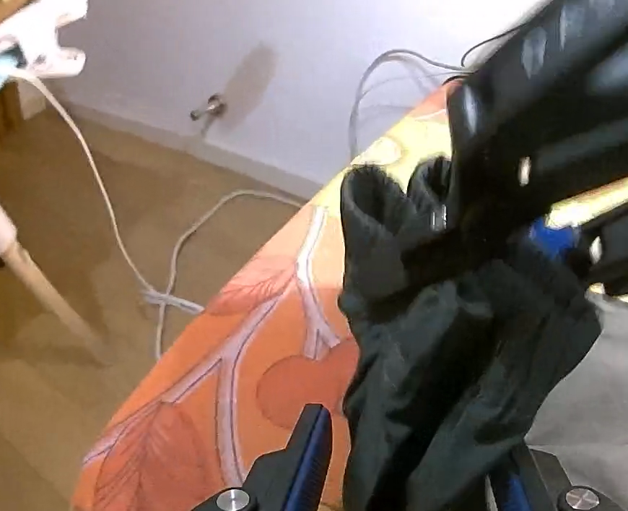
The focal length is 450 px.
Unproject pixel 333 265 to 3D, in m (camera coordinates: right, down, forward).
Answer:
(0.009, 0.005, 0.217)

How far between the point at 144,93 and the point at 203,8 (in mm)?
284

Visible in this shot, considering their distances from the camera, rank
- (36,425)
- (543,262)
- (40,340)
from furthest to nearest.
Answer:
(40,340) → (36,425) → (543,262)

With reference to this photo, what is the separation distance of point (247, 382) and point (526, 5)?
58.4 centimetres

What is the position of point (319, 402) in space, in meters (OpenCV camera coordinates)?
(0.001, 0.055, 0.161)

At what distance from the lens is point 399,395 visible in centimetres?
9.6

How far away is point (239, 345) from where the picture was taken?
7.09 inches

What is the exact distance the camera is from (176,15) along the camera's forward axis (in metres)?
0.782

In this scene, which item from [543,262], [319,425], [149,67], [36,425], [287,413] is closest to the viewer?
[543,262]

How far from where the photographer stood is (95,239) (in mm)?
748

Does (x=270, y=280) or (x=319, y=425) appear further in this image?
(x=270, y=280)

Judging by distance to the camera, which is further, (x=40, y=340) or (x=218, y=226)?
(x=218, y=226)

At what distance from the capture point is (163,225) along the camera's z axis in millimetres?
782

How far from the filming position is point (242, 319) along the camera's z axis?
19.1cm

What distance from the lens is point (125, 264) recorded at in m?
0.705

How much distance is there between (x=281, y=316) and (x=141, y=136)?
0.979m

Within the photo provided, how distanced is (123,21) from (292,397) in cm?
102.3

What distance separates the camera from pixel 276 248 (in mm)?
226

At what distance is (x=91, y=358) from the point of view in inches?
22.25

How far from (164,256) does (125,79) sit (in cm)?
52.7

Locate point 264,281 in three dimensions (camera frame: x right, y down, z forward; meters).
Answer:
(-0.023, 0.012, 0.208)

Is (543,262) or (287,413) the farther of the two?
(287,413)

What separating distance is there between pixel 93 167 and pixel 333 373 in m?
0.944
